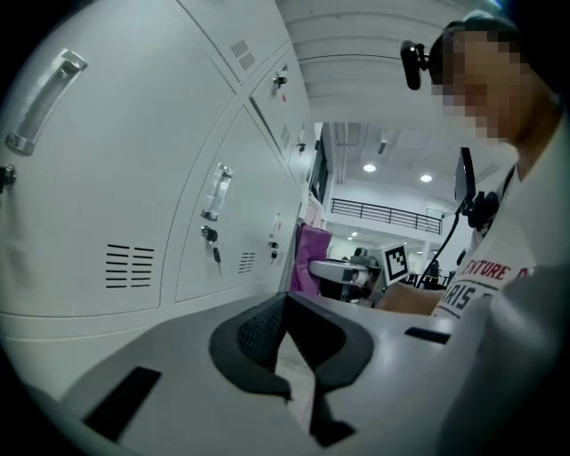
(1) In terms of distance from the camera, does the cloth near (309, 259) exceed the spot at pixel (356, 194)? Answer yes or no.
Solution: No.
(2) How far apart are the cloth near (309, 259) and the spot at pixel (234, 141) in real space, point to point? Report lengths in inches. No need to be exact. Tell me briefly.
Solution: Approximately 11 inches.
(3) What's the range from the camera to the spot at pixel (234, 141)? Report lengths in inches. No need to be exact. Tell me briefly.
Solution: Somewhere near 10 inches.
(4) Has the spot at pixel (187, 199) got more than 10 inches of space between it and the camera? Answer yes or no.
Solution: No.
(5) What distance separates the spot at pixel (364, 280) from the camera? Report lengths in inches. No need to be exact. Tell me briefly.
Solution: The spot at pixel (364, 280) sits about 8 inches away.
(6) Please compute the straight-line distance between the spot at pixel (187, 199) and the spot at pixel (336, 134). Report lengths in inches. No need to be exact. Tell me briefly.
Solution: ~241 inches
